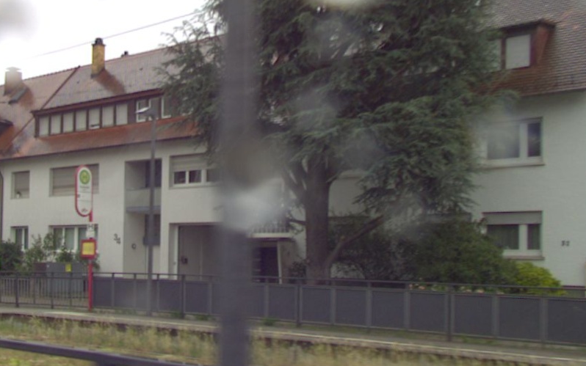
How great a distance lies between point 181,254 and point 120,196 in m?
3.86

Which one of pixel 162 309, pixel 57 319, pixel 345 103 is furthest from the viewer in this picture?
pixel 345 103

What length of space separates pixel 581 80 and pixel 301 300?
12.8 meters

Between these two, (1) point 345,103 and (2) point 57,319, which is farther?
(1) point 345,103

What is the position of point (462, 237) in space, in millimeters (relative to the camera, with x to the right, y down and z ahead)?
(4669, 1544, 22155)

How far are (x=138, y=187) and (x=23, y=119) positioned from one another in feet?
34.2

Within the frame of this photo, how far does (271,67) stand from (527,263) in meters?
21.7

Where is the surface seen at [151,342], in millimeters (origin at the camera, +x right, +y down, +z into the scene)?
(-2483, 2756, 12664)

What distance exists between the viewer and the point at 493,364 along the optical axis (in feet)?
32.9

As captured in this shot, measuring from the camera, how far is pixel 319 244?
75.6 feet

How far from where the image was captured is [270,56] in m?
2.13

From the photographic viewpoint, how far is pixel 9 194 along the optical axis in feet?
117

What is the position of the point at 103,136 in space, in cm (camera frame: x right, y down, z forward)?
(-862, -215, 3283)

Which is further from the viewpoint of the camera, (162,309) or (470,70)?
(470,70)

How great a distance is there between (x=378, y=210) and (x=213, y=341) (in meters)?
10.1

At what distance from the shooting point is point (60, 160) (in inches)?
1342

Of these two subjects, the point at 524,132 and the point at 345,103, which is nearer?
the point at 345,103

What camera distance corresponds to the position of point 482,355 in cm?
1016

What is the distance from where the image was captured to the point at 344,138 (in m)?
19.6

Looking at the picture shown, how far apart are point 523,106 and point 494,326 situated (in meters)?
13.0

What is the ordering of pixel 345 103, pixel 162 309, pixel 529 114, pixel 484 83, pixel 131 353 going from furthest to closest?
pixel 529 114 → pixel 484 83 → pixel 345 103 → pixel 162 309 → pixel 131 353

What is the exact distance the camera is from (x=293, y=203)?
24.4 metres

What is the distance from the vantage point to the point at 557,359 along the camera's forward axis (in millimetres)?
9837
